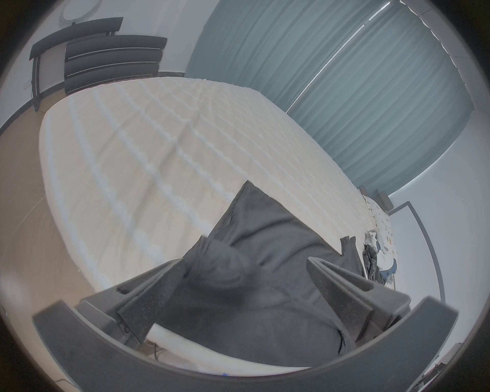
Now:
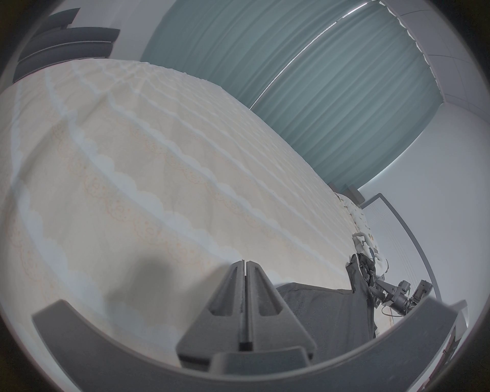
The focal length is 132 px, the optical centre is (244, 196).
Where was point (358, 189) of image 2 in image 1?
[389, 196]
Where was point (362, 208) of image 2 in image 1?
[389, 215]
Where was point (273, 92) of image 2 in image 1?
[308, 96]
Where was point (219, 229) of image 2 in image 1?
[252, 175]
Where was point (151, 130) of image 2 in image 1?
[224, 133]
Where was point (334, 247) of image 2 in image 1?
[331, 220]
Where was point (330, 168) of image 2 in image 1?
[361, 171]
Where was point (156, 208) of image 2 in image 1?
[230, 162]
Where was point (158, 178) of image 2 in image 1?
[230, 153]
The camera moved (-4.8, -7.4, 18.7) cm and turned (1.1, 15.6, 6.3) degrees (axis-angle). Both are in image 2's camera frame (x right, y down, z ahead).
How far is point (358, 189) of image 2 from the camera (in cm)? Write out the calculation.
Same point in image 1: (389, 196)
Lens distortion: too large to triangulate
Estimated depth ≈ 148.1 cm
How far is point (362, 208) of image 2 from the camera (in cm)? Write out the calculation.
Same point in image 1: (389, 215)
Lens distortion: too large to triangulate
Estimated depth ≈ 126.4 cm
